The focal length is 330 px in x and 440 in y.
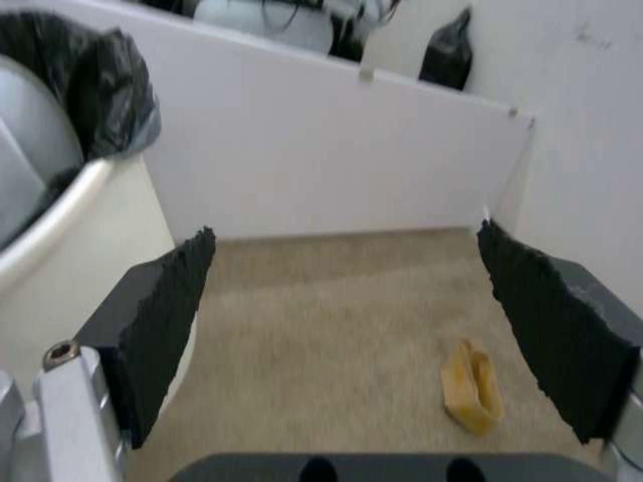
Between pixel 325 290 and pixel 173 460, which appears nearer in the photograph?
pixel 173 460

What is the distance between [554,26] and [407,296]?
1032 mm

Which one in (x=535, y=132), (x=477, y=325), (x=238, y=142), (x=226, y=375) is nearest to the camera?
(x=226, y=375)

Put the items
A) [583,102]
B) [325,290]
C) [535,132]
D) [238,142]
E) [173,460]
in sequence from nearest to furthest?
[173,460]
[238,142]
[325,290]
[583,102]
[535,132]

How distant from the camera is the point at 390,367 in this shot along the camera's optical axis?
800 millimetres

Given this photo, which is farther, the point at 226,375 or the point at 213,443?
the point at 226,375

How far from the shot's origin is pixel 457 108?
1.079 metres

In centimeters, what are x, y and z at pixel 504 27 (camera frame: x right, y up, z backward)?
(79.7, 71.3, -143.4)

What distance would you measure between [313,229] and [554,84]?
106.2cm

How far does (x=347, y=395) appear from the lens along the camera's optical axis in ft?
2.331

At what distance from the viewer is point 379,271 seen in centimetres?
104.0

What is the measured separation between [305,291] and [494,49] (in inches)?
49.65

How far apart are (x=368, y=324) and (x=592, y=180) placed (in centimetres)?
95.4

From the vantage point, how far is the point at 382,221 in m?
1.147

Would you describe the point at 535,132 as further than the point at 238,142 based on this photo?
Yes

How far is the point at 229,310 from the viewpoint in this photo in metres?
0.767

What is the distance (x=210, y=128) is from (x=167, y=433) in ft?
1.589

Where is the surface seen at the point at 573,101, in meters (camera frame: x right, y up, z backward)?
(0.935, 0.396, -1.218)

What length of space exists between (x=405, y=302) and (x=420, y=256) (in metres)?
0.240

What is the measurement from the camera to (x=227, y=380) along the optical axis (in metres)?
0.652

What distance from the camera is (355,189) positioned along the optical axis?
3.386 feet

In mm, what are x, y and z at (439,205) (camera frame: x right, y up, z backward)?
(442, 106, -1250)

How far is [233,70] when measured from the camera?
72.0 cm
